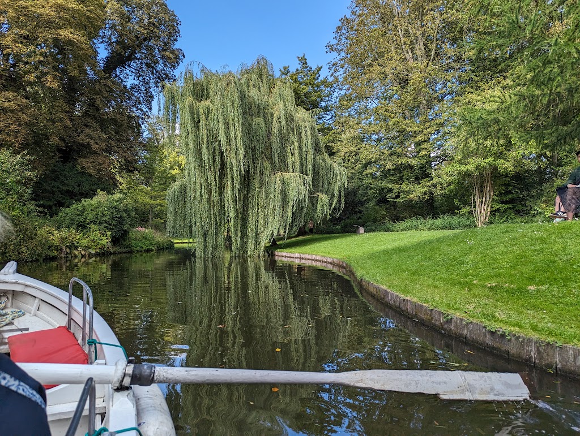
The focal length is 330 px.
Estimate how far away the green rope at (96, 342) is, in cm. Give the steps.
Endpoints: (87, 339), (128, 360)
Real size ~ 36.1 cm
Size in the image = sqrt((128 - 87)**2 + (360 - 339)**2) = 46 px
Depth = focal length * real size / size in the image = 330 * 36.1 / 46 = 259.0 cm
